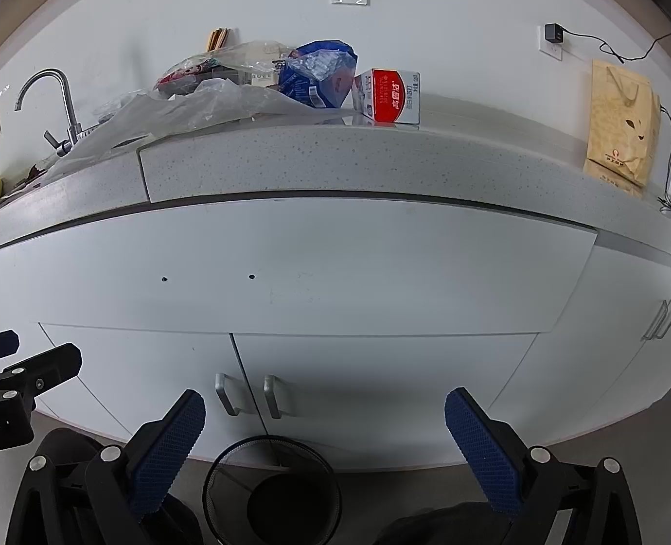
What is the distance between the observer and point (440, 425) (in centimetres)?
47.5

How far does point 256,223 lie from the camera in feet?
0.752

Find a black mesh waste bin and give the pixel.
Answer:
(271, 500)

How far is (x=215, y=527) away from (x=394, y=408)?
0.379m

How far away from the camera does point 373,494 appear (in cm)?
60.9

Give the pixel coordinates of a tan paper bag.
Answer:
(621, 123)

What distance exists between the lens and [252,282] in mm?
268

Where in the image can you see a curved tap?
(69, 106)

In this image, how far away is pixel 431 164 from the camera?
0.646 ft

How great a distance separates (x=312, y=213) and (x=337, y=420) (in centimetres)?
36.6

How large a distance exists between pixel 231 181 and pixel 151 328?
0.227m

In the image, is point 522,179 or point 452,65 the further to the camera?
point 452,65

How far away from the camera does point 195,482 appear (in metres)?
0.592

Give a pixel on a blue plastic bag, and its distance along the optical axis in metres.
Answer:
[317, 72], 0.284 metres

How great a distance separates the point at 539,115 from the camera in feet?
2.095

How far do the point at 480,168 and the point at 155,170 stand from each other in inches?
9.61

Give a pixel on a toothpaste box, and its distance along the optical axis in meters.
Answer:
(388, 96), 0.204 meters

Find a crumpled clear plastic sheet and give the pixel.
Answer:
[184, 111]

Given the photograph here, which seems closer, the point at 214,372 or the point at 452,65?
the point at 214,372

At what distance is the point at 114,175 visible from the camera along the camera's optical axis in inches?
7.47

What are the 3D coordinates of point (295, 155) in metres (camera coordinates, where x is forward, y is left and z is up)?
(0.195, 0.026, 0.081)

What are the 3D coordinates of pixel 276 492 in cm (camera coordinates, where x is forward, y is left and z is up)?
(59.2, 14.5, -54.6)

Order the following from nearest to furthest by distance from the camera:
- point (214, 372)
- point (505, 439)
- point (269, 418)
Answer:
1. point (505, 439)
2. point (214, 372)
3. point (269, 418)
